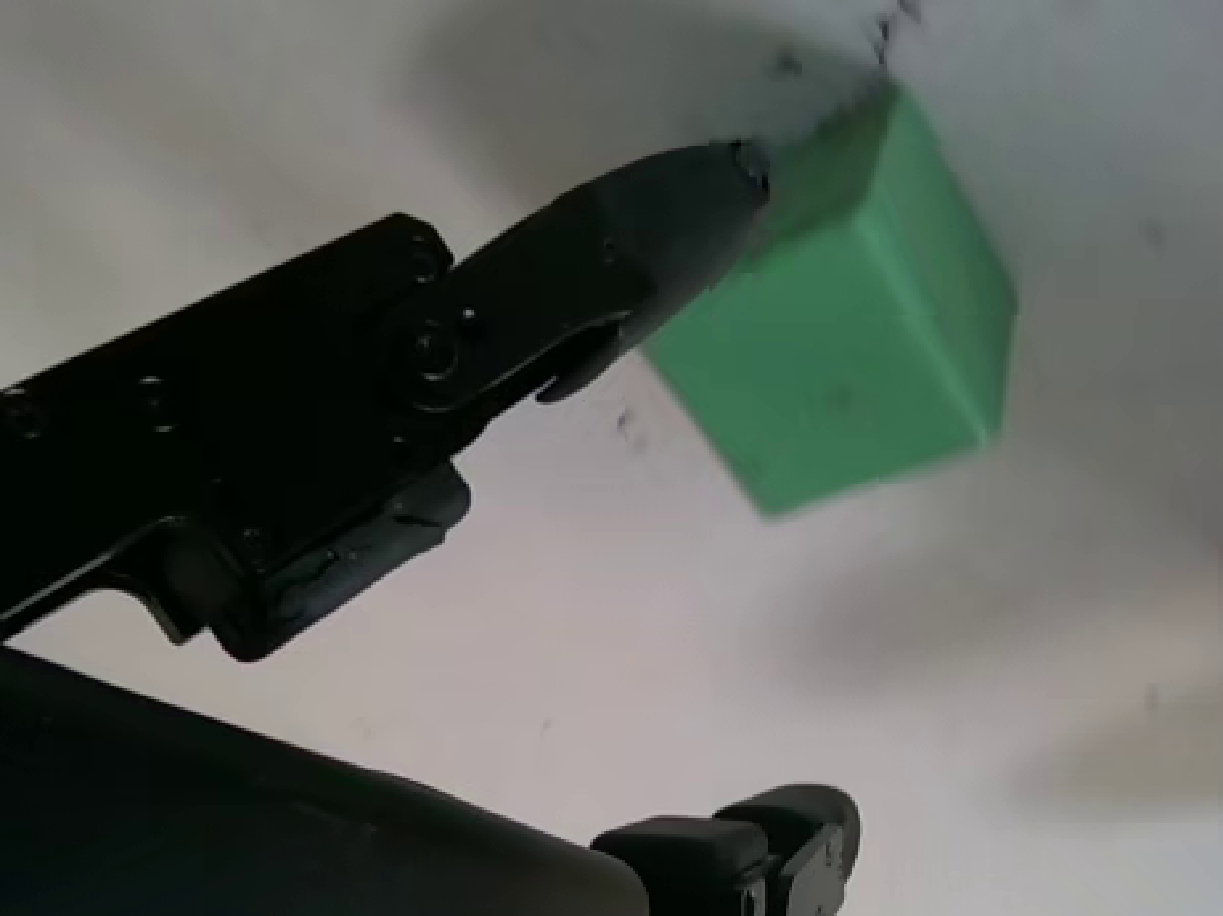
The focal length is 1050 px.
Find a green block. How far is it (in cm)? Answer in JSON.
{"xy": [843, 361], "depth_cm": 17.7}
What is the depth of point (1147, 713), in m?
0.267
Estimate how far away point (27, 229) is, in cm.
28.1
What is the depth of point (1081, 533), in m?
0.235
